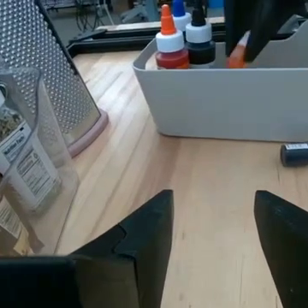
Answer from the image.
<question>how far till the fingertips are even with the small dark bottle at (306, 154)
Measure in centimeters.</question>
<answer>about 13.0 centimetres</answer>
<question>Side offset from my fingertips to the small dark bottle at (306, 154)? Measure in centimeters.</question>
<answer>right: 9.0 centimetres</answer>
